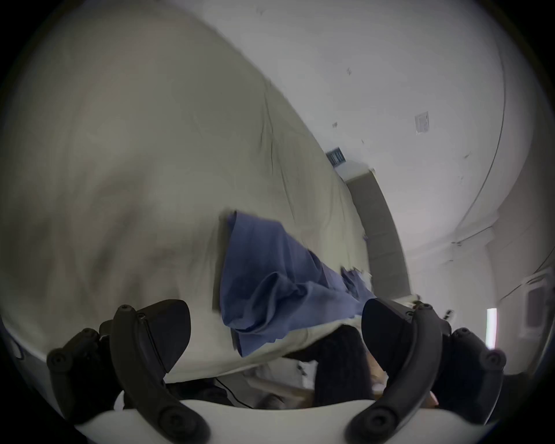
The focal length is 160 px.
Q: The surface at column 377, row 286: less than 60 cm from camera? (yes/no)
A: No.
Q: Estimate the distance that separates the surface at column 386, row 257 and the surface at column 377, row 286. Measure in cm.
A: Measured point to point, the surface at column 386, row 257 and the surface at column 377, row 286 are 21 cm apart.
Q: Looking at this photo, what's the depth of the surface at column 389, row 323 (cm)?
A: In camera coordinates, the surface at column 389, row 323 has a depth of 6 cm.
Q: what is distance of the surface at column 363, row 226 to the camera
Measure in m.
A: Relative to the camera, the surface at column 363, row 226 sits at a depth of 1.14 m.
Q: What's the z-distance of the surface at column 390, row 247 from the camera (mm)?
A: The surface at column 390, row 247 is at a depth of 978 mm.
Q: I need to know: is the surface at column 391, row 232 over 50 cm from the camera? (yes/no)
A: Yes.
